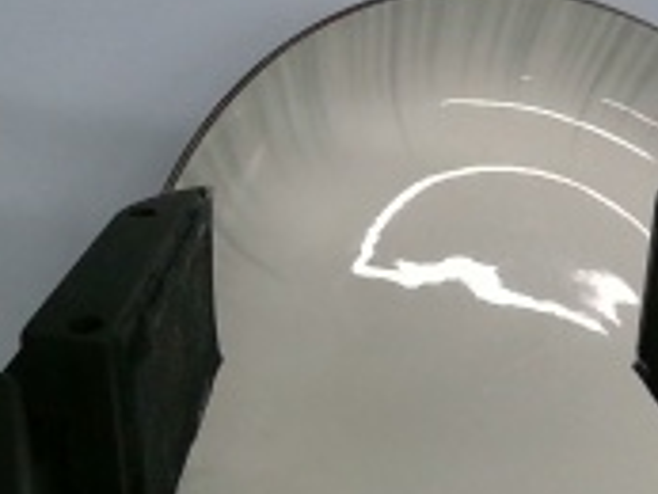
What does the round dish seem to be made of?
Glazed ceramic, by the look of it

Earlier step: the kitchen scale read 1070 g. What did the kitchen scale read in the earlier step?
1070 g

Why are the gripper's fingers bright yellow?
They aren't yellow; they're black.

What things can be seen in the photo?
A shiny round dish with a dark rim, a plain pale grey surface behind it, and two black gripper fingers.

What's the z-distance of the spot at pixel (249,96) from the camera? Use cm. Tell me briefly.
From the viewpoint of this photo, the spot at pixel (249,96) is 15.4 centimeters away.

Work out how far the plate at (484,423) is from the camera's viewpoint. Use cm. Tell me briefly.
The distance between the lens and the plate at (484,423) is 17.1 centimeters.

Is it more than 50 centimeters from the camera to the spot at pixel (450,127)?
no

